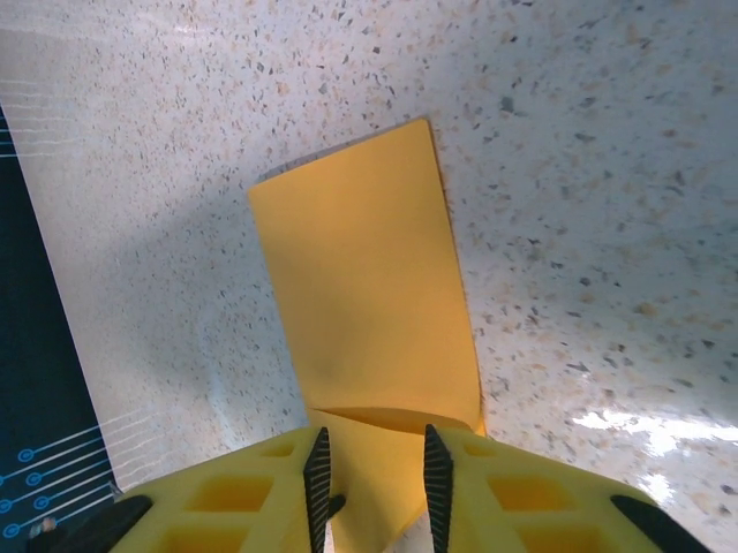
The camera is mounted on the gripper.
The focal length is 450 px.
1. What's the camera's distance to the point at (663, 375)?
3.9 in
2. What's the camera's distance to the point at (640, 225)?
3.8 in
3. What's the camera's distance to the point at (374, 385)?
6.8 in
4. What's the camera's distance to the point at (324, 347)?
7.5 in
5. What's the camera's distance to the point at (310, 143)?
6.6 in
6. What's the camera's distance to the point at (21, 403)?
25.0 in
